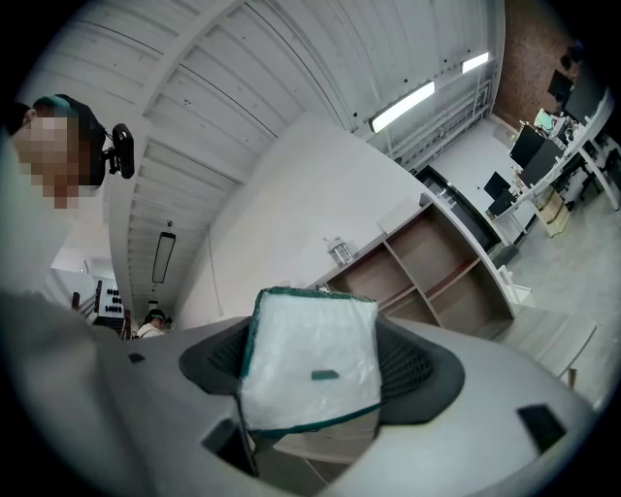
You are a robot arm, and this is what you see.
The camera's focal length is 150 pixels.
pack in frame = yes
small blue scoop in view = no
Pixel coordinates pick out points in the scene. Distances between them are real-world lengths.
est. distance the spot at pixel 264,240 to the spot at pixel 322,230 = 53.1 centimeters
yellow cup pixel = no yellow cup visible
